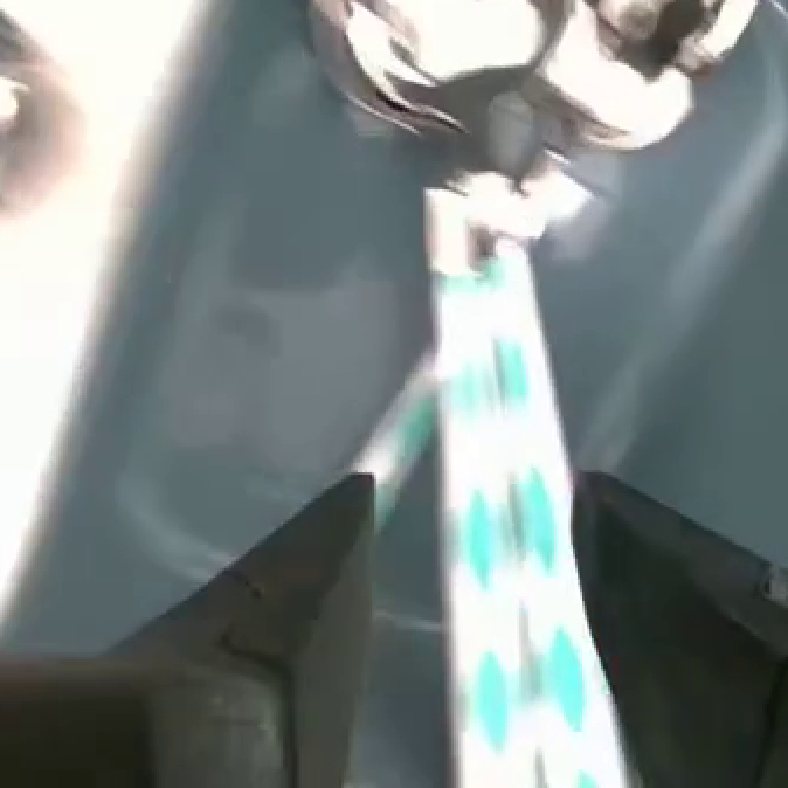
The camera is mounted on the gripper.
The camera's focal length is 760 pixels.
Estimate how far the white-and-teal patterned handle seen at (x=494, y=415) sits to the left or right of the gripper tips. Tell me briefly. For the white-and-teal patterned handle seen at (x=494, y=415): 0.3 inches to the right.
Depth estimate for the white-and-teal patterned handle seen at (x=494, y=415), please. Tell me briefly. The depth is 6.0 inches.
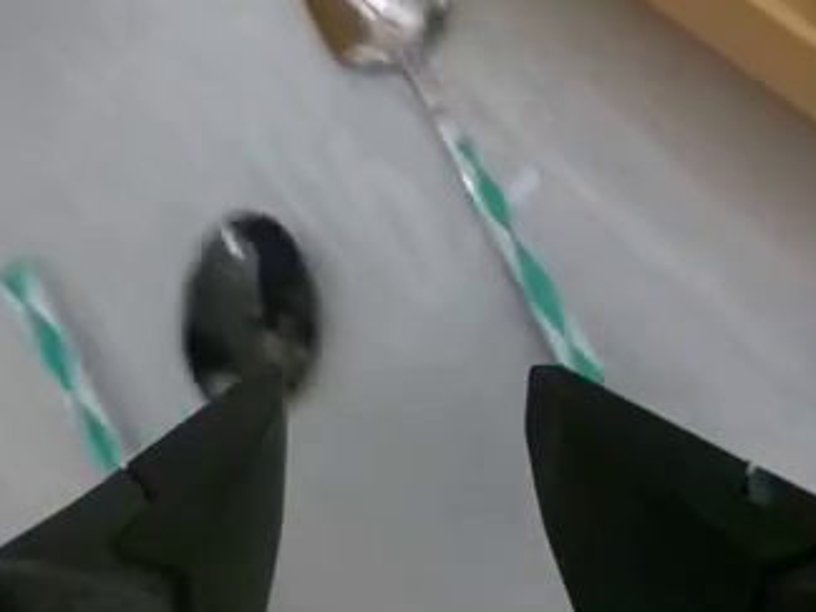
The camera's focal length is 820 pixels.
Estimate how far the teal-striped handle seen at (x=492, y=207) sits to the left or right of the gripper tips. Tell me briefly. For the teal-striped handle seen at (x=492, y=207): 1.3 inches to the right.
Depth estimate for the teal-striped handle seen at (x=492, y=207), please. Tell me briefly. The depth is 8.4 inches.
